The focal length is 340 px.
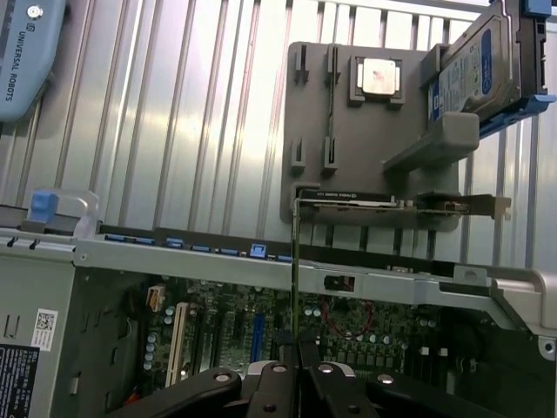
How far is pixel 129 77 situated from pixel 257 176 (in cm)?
19.4

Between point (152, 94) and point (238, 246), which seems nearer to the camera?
point (238, 246)

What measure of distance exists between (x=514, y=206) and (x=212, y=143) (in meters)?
0.372

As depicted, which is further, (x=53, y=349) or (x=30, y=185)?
(x=30, y=185)

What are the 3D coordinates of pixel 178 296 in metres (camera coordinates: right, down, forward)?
(-0.105, 0.089, 0.364)

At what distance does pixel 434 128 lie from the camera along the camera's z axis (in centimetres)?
27.5

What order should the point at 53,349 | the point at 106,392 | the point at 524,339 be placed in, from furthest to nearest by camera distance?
the point at 106,392 → the point at 524,339 → the point at 53,349

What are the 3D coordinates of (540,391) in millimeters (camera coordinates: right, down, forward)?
(185, 126, 239)

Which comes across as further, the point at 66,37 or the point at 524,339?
the point at 66,37

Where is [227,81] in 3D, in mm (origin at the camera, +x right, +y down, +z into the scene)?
(-60, -158, 410)

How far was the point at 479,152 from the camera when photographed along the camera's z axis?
417 millimetres

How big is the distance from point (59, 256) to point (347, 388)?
0.205 m

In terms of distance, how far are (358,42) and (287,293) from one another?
313mm

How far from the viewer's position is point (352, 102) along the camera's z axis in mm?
394

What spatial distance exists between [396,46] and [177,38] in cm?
26.8

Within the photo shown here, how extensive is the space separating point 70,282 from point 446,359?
363mm

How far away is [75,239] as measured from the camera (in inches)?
8.88

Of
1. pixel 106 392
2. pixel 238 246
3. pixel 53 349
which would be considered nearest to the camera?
pixel 53 349

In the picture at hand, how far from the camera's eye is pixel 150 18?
16.34 inches

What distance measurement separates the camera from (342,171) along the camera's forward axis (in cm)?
39.0

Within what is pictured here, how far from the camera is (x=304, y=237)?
1.297ft

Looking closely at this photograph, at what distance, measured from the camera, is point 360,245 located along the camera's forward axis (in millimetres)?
398

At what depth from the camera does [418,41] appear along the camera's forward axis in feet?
1.386
